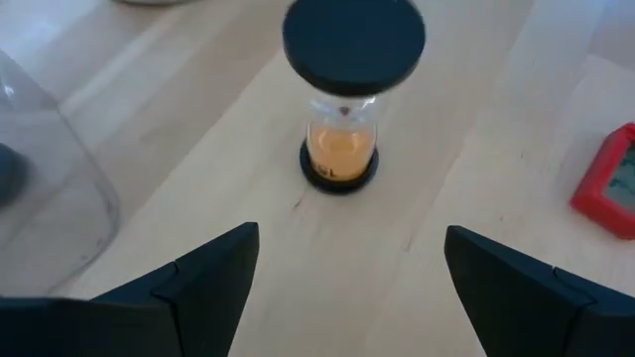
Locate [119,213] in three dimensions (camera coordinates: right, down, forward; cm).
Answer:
(-11.3, 1.8, 18.0)

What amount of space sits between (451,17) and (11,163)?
310mm

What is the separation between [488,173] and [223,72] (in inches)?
7.19

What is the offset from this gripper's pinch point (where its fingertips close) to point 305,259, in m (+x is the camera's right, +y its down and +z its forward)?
(-0.018, 0.022, 0.062)

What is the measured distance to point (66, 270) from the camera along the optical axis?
16.8 centimetres

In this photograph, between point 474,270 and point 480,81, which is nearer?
point 474,270

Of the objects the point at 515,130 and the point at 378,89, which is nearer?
the point at 378,89

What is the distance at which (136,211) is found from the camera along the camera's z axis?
0.180 m

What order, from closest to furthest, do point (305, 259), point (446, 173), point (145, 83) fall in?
point (305, 259), point (446, 173), point (145, 83)

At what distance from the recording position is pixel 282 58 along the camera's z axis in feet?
0.734

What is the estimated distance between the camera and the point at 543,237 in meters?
0.177

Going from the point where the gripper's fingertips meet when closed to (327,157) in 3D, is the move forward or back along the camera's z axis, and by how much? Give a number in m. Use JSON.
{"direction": "forward", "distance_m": 0.057}

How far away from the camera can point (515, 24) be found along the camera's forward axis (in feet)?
0.783

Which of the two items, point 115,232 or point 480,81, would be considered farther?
point 480,81

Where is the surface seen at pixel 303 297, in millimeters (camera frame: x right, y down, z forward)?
(-9, 59, 164)

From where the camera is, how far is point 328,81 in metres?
0.096

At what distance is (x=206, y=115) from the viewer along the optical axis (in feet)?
0.673

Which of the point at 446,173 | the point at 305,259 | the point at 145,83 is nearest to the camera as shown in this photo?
the point at 305,259

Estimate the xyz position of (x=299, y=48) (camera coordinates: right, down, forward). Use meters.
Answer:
(-0.007, -0.041, 0.099)

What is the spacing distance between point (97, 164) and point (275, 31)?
14.8 centimetres

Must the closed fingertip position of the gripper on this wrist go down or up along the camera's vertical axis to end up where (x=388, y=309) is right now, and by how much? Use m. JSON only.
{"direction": "down", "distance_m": 0.046}

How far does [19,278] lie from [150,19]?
18.8 cm

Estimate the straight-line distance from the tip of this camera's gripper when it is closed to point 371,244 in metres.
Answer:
0.069

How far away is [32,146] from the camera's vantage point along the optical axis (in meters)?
0.196

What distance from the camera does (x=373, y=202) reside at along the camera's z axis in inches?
7.24

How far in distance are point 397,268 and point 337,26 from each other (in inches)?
4.81

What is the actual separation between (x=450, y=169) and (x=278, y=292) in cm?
12.2
